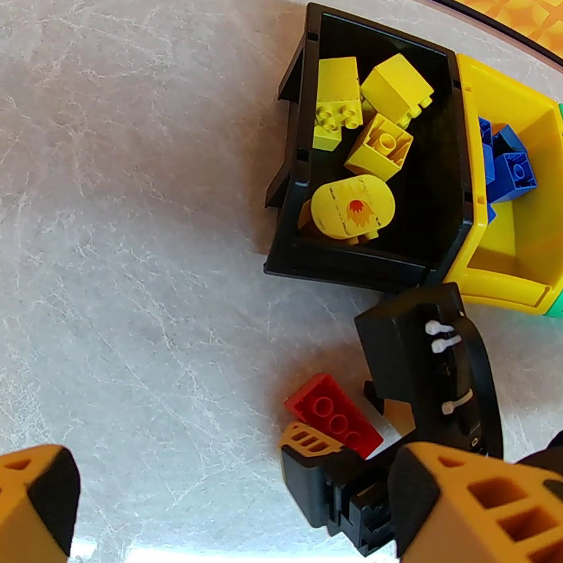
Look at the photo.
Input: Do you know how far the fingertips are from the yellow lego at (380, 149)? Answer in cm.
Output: around 26.1 centimetres
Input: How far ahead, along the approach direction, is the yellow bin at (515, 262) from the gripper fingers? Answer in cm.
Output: around 21.4 centimetres
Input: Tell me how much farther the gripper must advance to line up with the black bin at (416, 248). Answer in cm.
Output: around 19.9 centimetres
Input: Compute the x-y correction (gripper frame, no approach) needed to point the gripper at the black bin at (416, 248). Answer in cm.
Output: 15.1 centimetres to the right; 6.1 centimetres down
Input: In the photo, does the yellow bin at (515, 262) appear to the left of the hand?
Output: nope
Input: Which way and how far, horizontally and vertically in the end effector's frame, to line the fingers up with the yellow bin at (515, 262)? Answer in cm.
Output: 26.9 centimetres to the right; 8.7 centimetres down
